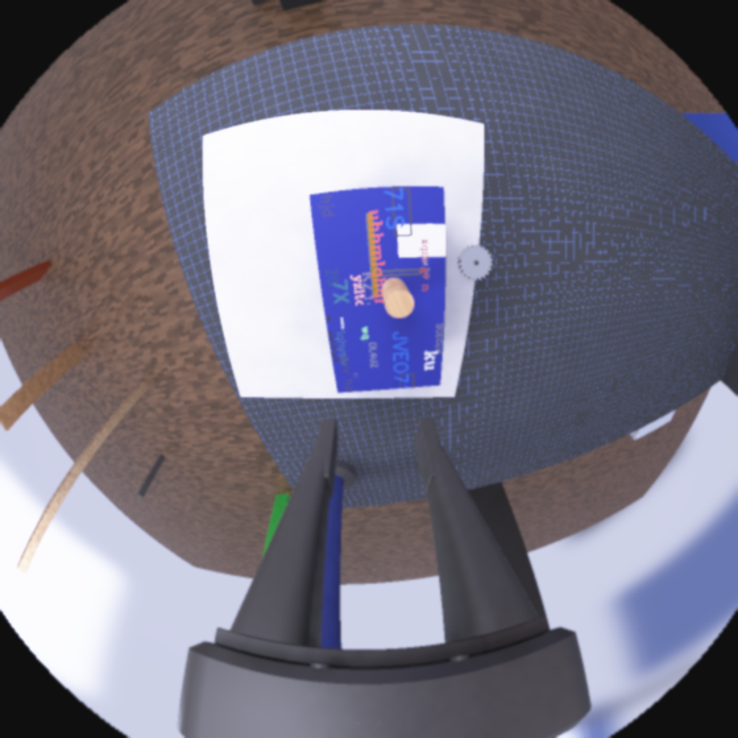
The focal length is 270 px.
[INFO] measured distance the spot at <175, 403> to the cylinder at <397, 298>: 178.3 centimeters
[INFO] measured distance the gear at <471, 258> to the spot at <423, 397>: 23.5 centimeters
[INFO] measured distance the box at <356, 276> to the spot at <178, 247>: 28.9 centimeters
[INFO] measured distance the spot at <202, 280> to the spot at <385, 438>: 41.3 centimeters
[INFO] measured distance the spot at <336, 91> to the spot at <575, 411>: 72.2 centimeters
